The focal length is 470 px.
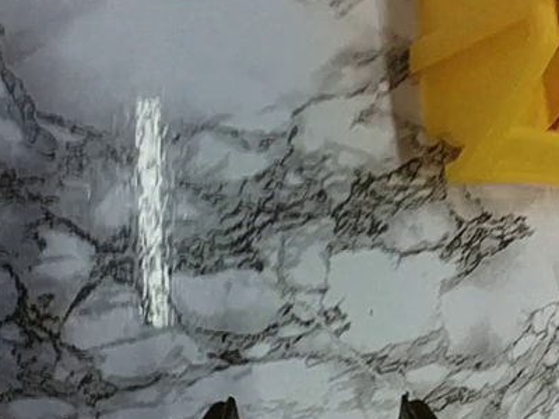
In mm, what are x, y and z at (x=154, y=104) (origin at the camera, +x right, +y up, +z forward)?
(-43, 35, 153)

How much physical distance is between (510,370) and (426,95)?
143 millimetres

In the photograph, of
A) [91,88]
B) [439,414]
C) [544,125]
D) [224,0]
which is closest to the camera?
[91,88]

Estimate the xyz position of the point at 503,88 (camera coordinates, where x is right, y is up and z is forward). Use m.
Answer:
(0.075, 0.040, 0.142)

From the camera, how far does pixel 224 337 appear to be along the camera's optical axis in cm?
15.6

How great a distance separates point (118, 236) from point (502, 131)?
0.449ft

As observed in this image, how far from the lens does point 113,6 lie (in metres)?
0.15

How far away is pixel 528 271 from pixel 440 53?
125 millimetres

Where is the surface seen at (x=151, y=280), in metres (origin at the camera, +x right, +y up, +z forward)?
(-0.041, -0.023, 0.148)

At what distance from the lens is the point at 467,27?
0.518ft

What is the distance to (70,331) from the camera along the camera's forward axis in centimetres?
13.6

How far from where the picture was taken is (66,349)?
0.14m

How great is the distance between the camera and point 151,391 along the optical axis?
0.14 metres

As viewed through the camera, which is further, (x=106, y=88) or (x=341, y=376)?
(x=341, y=376)

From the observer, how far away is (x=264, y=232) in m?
0.17

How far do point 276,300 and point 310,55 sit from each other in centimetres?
9.5

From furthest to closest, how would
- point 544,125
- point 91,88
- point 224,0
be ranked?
1. point 544,125
2. point 224,0
3. point 91,88

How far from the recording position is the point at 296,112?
6.89 inches

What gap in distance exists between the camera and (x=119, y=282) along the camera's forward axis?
144mm

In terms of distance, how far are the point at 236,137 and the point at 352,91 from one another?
0.179 ft

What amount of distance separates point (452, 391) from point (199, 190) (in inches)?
5.57

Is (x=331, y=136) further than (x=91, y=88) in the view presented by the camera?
Yes

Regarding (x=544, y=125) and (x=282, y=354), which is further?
(x=544, y=125)
